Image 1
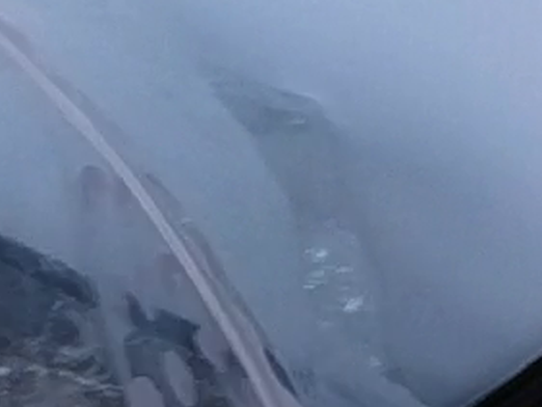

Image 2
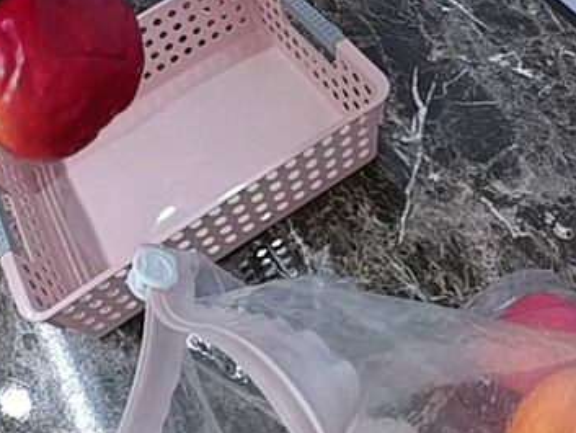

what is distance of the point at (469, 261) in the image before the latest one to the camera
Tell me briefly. 45.0 cm from the camera.
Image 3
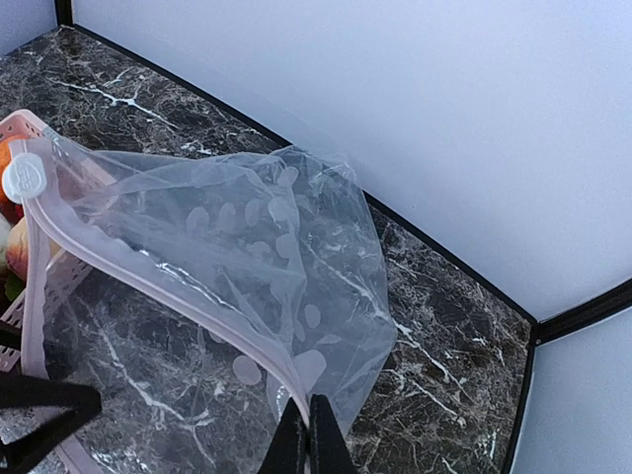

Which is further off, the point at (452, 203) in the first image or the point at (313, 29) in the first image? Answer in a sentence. The point at (452, 203) in the first image sits farther back.
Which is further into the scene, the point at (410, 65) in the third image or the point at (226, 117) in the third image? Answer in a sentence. It would be the point at (226, 117) in the third image.
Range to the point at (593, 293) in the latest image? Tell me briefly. About 41.2 cm from the camera.
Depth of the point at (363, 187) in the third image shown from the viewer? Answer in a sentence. The point at (363, 187) in the third image shown sits about 50.9 cm away.
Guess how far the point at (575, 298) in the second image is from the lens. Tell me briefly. Estimated at 35.7 cm.
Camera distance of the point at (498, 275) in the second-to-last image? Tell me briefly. Close to 38.2 cm.
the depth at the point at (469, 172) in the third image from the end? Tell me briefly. Somewhere near 40.5 cm.
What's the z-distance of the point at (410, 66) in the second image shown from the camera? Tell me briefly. Close to 48.1 cm.
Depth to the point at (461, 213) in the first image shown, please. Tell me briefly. Close to 42.6 cm.
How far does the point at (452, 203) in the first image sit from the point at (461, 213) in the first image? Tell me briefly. Straight line: 1.1 cm.
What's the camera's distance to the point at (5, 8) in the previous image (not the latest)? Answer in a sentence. I'd say 17.0 cm.
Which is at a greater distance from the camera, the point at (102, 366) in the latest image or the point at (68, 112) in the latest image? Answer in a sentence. I think the point at (68, 112) in the latest image.
